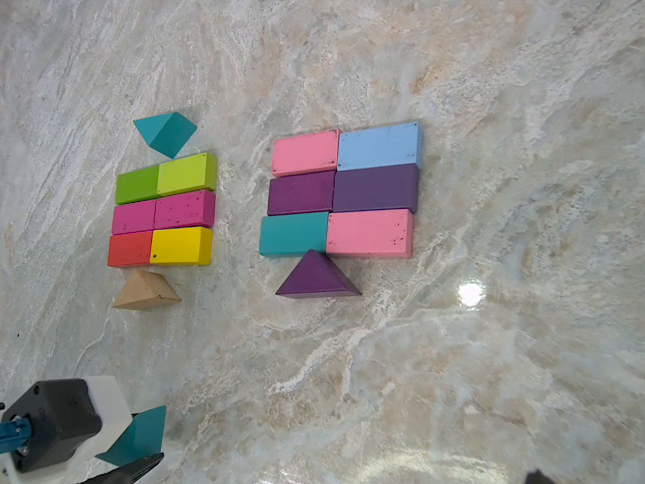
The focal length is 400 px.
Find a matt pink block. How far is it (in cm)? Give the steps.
Location: (368, 233)
Edges: (327, 233), (412, 233)
Span in the image = 412 - 327 = 85 px
Physical span ≈ 6.3 cm
Distance = focal length × physical span / span in the image = 400 × 6.3 / 85 = 29.6 cm
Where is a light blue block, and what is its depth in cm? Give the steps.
Location: (380, 145)
Edges: (338, 147), (421, 145)
Span in the image = √((421 - 338)² + (147 - 145)²) = 83 px
Physical span ≈ 6.3 cm
Distance = focal length × physical span / span in the image = 400 × 6.3 / 83 = 30.4 cm
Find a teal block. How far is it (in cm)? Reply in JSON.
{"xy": [294, 233], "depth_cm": 30.9}
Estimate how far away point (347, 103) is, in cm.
32.4
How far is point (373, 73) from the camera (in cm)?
31.8
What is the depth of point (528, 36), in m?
0.27
